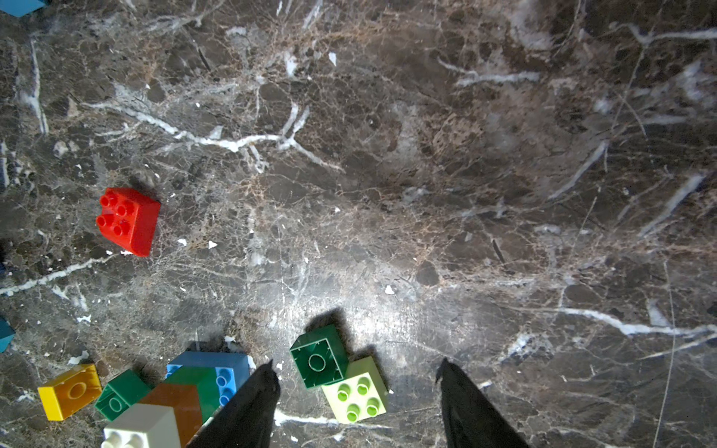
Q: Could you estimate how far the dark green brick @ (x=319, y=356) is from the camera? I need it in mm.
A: about 182 millimetres
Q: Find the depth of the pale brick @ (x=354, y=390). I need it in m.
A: about 0.184 metres
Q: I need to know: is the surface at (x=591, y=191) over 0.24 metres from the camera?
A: no
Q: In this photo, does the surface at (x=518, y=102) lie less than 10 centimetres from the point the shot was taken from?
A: no
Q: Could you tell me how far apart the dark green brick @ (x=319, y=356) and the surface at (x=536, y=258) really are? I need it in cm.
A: about 16.2 centimetres
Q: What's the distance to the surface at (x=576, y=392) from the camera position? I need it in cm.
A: about 17.6 centimetres
